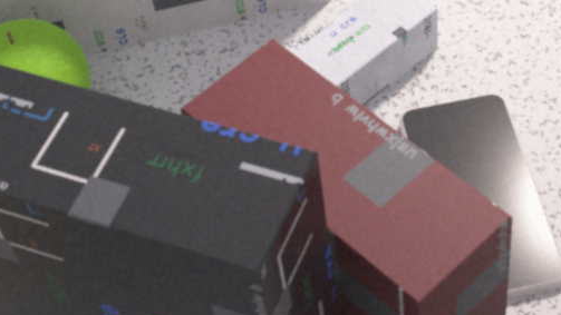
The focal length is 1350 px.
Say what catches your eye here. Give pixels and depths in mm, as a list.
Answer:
- box [386,235]: 568 mm

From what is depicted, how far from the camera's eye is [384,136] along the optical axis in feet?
1.966

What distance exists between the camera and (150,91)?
2.975 feet

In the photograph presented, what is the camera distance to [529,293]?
2.572ft

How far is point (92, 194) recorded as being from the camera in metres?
0.498

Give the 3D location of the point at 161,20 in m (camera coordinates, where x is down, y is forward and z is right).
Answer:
(-0.093, 0.919, -0.081)

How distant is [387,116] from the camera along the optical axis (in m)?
0.875

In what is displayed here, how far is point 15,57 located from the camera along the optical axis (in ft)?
2.750

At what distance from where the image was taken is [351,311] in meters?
0.615

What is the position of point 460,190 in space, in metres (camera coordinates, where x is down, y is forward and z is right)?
(0.014, 0.578, 0.077)

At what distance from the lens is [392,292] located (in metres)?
0.562
